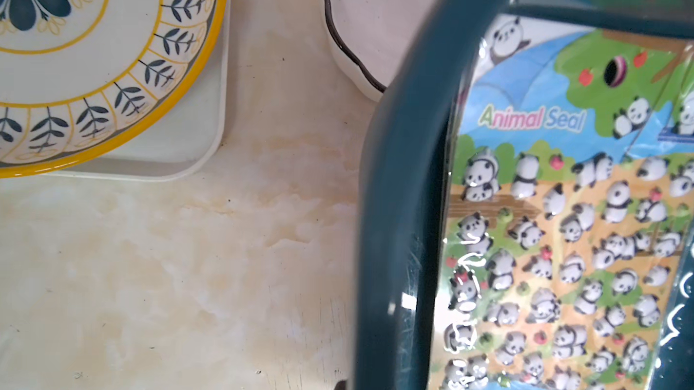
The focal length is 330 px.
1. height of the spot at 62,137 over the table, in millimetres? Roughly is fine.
19 millimeters
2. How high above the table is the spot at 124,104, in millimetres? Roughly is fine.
15 millimeters
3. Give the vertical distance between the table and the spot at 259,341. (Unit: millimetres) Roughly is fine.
0 millimeters
